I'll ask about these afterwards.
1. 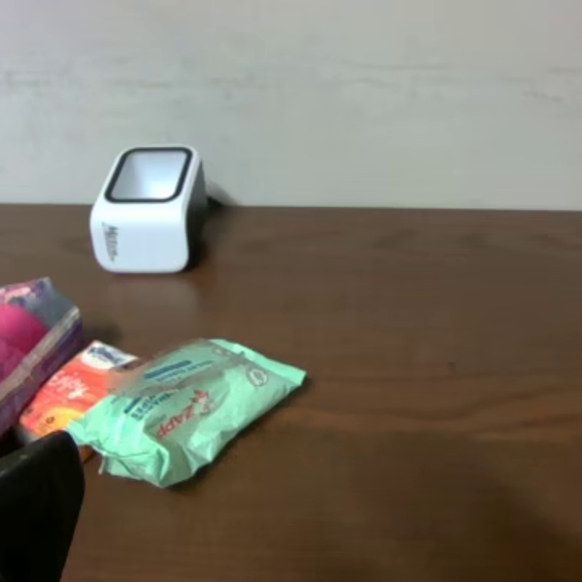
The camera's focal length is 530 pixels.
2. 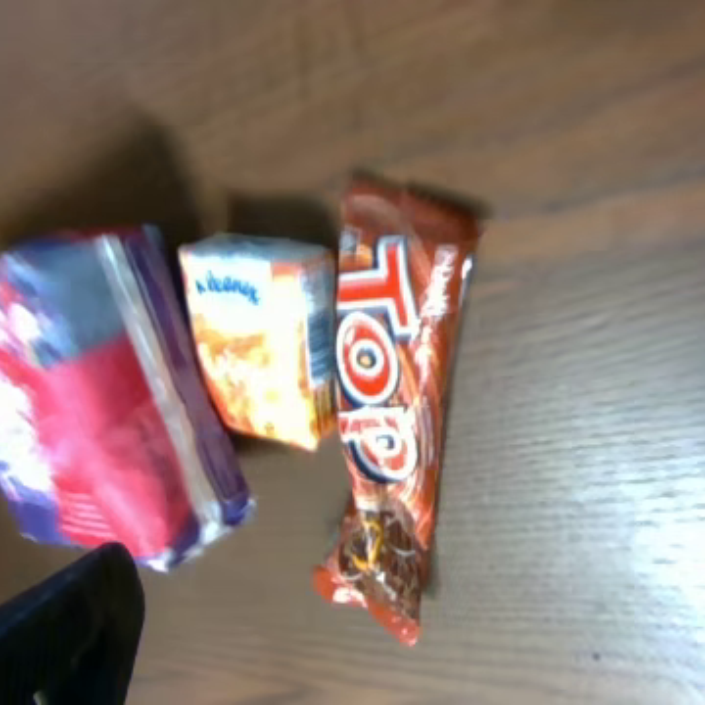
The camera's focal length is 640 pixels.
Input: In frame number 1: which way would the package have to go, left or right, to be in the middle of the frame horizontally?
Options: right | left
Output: right
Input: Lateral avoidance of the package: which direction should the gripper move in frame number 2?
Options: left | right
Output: right
